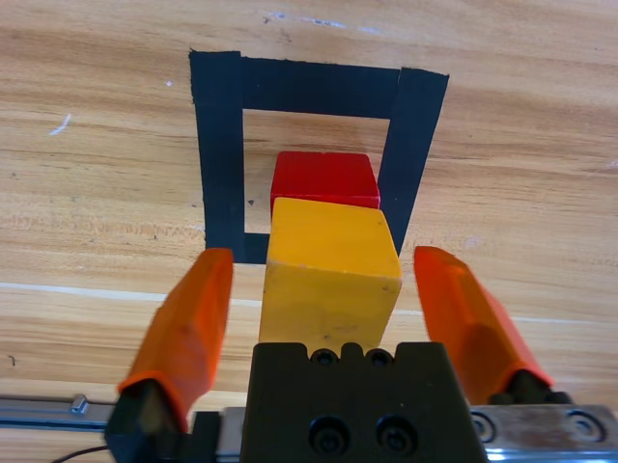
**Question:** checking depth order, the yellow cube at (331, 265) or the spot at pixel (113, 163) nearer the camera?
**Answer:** The yellow cube at (331, 265).

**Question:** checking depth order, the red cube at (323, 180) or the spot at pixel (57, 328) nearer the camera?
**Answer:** The red cube at (323, 180).

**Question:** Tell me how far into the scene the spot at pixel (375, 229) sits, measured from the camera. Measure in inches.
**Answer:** About 5.0in.

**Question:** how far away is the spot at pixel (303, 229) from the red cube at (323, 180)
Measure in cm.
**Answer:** About 3.1cm.

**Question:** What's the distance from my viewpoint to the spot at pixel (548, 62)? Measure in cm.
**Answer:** About 14.6cm.

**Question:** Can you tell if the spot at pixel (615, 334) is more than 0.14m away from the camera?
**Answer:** Yep.

